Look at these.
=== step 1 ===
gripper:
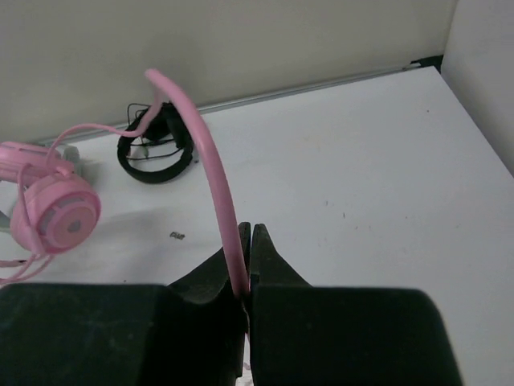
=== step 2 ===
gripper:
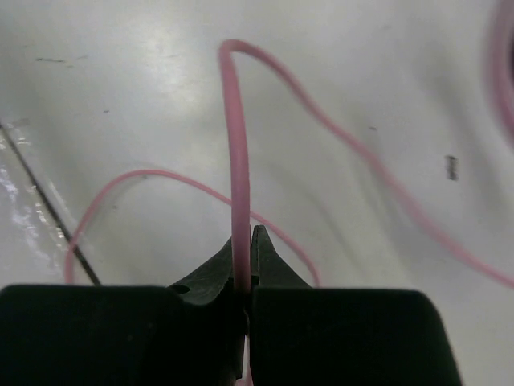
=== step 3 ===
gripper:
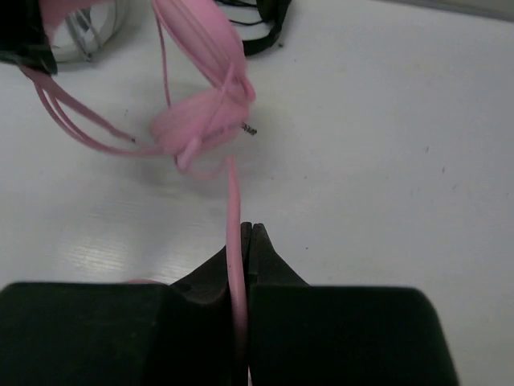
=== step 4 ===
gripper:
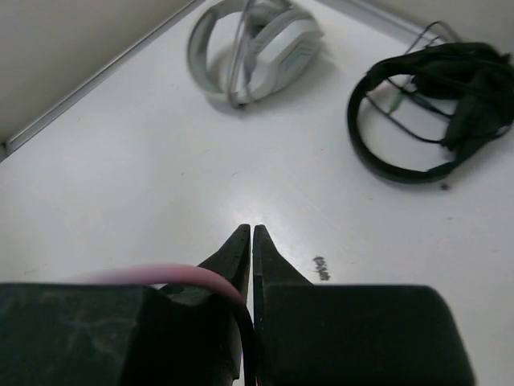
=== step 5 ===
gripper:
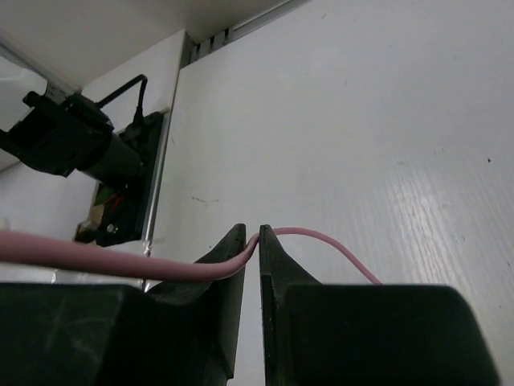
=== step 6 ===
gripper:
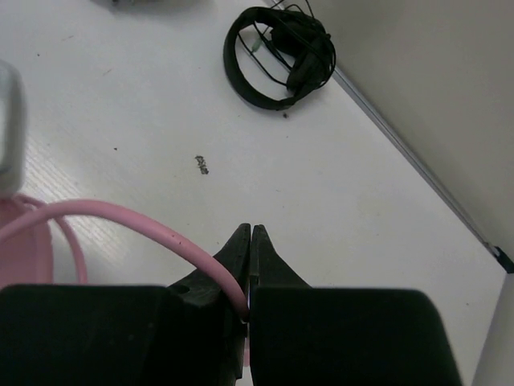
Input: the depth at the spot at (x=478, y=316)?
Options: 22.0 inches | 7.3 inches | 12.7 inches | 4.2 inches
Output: 22.0 inches
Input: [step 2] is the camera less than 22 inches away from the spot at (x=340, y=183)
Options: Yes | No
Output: Yes
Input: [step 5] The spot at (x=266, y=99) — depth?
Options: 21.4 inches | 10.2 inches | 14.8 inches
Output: 14.8 inches
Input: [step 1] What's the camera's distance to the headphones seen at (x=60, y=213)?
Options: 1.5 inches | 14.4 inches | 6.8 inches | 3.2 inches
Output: 14.4 inches
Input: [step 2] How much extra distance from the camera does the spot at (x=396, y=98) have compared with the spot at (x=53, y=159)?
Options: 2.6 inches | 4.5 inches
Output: 2.6 inches
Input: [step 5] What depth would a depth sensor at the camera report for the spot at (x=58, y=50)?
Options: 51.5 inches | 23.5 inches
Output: 23.5 inches
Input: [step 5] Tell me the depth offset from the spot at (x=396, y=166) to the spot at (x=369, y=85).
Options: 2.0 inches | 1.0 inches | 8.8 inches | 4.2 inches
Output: 2.0 inches
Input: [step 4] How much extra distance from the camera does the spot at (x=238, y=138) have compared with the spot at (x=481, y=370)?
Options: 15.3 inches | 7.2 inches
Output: 7.2 inches
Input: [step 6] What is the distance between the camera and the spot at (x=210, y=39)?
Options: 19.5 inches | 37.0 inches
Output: 19.5 inches
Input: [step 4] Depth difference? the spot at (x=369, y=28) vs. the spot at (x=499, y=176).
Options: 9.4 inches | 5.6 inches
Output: 5.6 inches
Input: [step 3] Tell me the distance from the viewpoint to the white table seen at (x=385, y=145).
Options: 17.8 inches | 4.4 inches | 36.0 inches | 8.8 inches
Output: 17.8 inches
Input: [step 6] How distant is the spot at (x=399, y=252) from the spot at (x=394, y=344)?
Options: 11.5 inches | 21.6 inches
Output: 21.6 inches
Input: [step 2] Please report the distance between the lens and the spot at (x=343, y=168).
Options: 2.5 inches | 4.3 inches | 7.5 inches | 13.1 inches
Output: 13.1 inches
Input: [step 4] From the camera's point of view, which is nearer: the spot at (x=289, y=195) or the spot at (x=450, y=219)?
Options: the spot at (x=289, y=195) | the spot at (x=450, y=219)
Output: the spot at (x=450, y=219)
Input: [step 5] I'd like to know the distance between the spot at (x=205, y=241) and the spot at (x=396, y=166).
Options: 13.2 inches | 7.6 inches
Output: 7.6 inches
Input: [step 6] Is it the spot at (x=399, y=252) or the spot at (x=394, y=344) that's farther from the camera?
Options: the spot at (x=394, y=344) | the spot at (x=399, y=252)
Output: the spot at (x=399, y=252)
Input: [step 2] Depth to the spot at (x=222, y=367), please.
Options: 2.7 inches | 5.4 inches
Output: 2.7 inches
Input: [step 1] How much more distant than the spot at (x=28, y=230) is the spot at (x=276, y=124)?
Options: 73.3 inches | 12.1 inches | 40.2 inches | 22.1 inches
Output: 12.1 inches
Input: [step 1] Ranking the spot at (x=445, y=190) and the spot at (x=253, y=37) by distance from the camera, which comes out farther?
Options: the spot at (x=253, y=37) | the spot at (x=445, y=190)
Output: the spot at (x=253, y=37)
